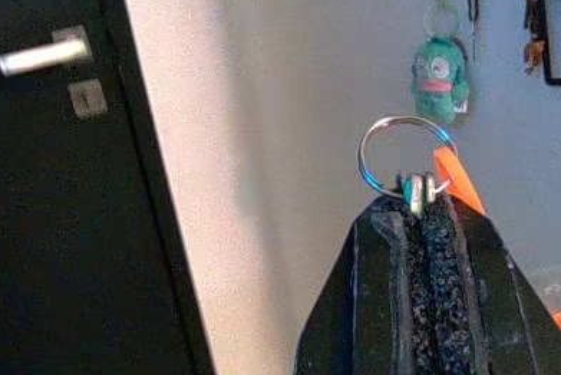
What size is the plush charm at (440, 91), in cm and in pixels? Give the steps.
Physical span ≈ 9.9 cm
Endpoints: (440, 39), (440, 121)
Apparent span = 121 - 39 = 82 px
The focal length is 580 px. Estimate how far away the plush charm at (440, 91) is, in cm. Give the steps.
Distance from the camera = focal length × physical span / apparent span = 580 × 9.9 / 82 = 70.0 cm
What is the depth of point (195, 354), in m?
1.102
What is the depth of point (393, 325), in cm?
7.3
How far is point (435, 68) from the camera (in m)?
0.718
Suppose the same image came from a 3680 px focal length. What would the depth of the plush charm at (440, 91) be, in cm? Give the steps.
Distance from the camera = focal length × physical span / apparent span = 3680 × 9.9 / 82 = 444.3 cm
